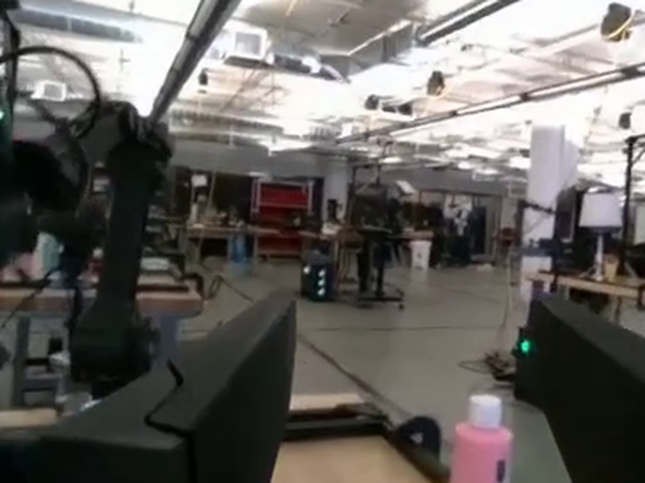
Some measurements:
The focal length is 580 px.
My hand camera: how far up or down to the pink paint bottle seen at (480, 460) from my aim (meters)? Reply in plain English.
Looking through the wrist camera, the vertical separation between the gripper's forward line and the pink paint bottle seen at (480, 460) is 0.297 m down.
Sideways, where's the pink paint bottle seen at (480, 460) compared to the fingertips (meters)? Reply in plain English.
Lining my fingers up with the pink paint bottle seen at (480, 460) takes a sideways move of 0.083 m right.
What forward advance puts the fingertips level with the pink paint bottle seen at (480, 460) (meters)? Reply in plain English.
The remaining forward travel before the fingers are even with the pink paint bottle seen at (480, 460) is 0.276 m.
